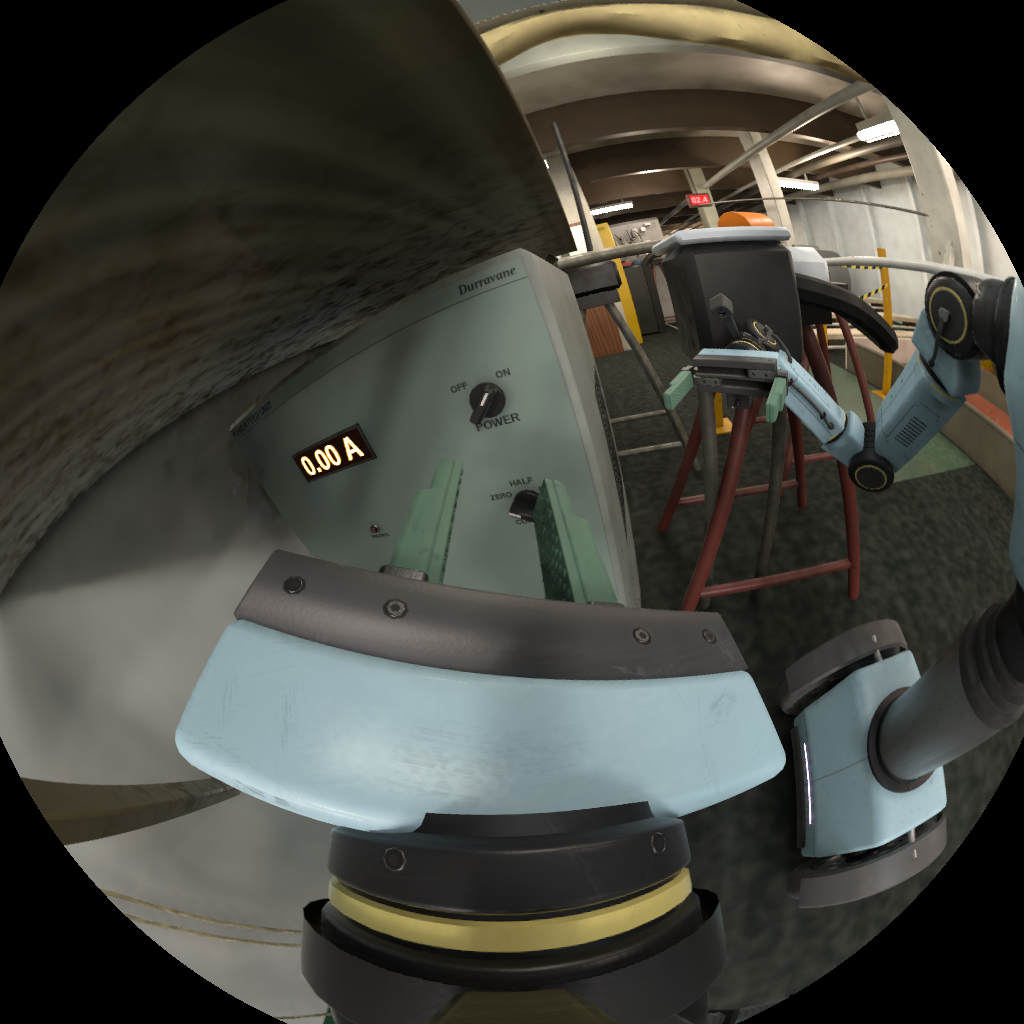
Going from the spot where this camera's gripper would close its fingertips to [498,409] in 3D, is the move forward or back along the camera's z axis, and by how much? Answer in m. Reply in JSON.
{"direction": "forward", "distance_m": 0.143}

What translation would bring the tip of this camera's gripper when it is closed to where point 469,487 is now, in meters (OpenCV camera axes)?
(-0.041, -0.016, 0.215)

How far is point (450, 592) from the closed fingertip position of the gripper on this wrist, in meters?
0.092

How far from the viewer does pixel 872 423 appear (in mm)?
314

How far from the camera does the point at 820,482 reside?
1114 millimetres

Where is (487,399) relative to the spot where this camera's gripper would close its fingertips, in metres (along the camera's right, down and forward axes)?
(-0.015, -0.083, 0.118)

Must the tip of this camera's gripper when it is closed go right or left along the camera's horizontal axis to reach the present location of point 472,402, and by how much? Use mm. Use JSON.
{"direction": "left", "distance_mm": 30}

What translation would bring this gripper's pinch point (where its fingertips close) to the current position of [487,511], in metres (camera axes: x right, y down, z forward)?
(-0.022, 0.010, 0.231)

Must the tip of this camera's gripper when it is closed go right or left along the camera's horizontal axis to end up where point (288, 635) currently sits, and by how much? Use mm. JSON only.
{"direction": "left", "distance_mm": 32}

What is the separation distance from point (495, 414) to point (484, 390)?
0.034 m

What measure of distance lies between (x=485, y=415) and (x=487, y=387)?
3.1 cm

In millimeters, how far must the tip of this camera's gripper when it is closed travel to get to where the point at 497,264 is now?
201

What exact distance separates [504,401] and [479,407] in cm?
2.7

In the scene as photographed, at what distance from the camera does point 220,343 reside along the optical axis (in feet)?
0.811

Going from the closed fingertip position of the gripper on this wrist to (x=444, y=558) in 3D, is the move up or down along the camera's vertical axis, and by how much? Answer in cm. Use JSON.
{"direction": "down", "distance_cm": 2.4}

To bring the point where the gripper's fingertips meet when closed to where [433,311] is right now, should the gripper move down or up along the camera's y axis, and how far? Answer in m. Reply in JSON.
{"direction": "up", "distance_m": 0.165}

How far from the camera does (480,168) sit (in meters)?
0.164

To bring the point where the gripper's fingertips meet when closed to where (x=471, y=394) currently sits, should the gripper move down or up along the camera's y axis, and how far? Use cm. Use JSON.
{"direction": "up", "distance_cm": 9.6}

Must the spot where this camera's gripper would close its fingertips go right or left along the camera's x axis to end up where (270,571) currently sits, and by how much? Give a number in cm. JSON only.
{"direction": "left", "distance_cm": 4.2}

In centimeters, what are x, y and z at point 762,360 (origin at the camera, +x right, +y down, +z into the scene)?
(29.3, -17.7, 29.0)
